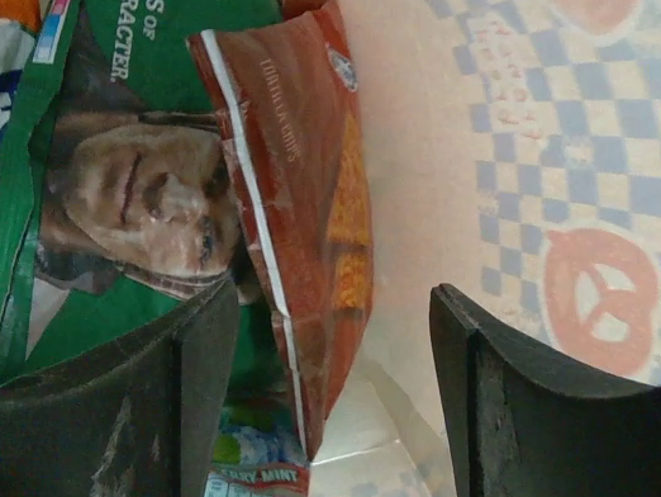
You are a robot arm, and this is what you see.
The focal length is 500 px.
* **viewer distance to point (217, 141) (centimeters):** 18.2
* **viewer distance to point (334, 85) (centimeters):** 21.5
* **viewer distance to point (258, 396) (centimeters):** 22.5
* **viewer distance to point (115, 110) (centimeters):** 16.0
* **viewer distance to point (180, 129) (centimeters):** 17.3
